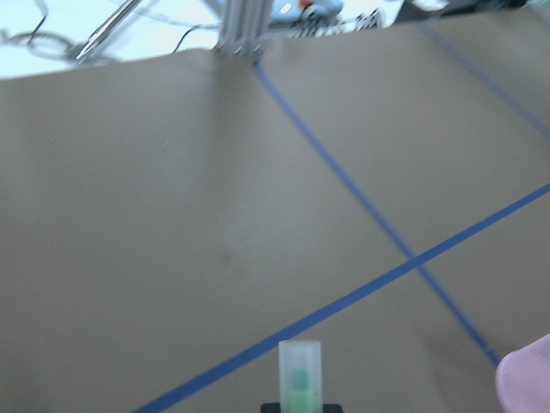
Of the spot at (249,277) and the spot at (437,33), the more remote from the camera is the spot at (437,33).
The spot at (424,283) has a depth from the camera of 415 millimeters.
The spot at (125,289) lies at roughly 344 millimeters from the camera.
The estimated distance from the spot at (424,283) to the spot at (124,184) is 320 millimeters.
